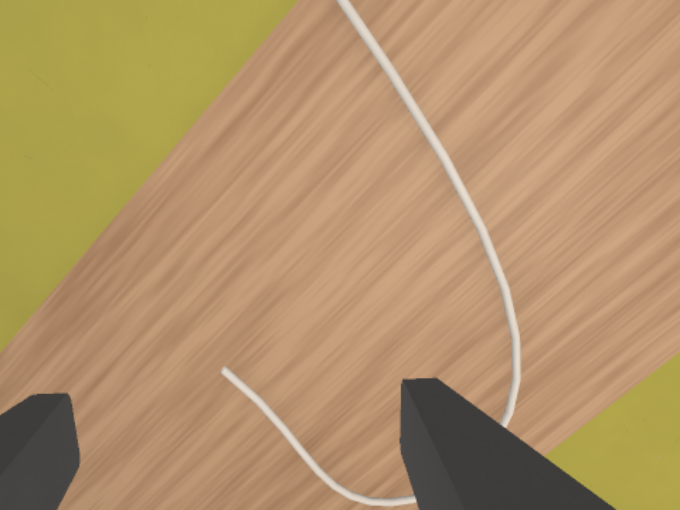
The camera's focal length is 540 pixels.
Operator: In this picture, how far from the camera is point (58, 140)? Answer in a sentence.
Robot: The camera sees point (58, 140) at a depth of 259 millimeters.
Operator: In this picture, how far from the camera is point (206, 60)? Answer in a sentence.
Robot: The camera sees point (206, 60) at a depth of 253 millimeters.
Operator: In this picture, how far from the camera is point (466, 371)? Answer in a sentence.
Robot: The camera sees point (466, 371) at a depth of 322 millimeters.
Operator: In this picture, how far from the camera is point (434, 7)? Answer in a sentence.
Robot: The camera sees point (434, 7) at a depth of 253 millimeters.
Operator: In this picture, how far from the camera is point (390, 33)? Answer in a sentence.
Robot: The camera sees point (390, 33) at a depth of 255 millimeters.
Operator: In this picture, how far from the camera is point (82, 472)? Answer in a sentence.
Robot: The camera sees point (82, 472) at a depth of 323 millimeters.
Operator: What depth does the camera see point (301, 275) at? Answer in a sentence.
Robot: Point (301, 275) is at a depth of 292 millimeters.
